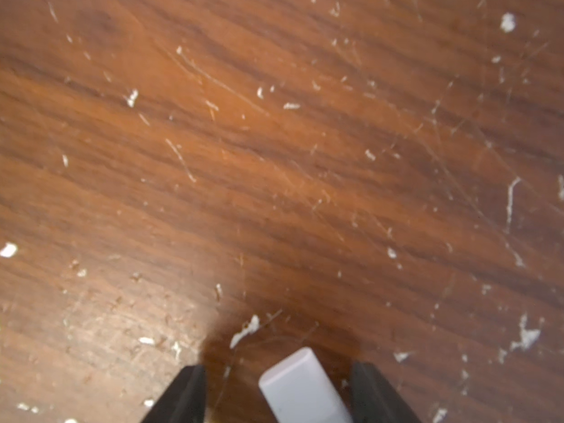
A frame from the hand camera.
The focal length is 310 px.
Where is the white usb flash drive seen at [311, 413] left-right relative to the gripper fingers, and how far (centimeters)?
1.1 centimeters to the right

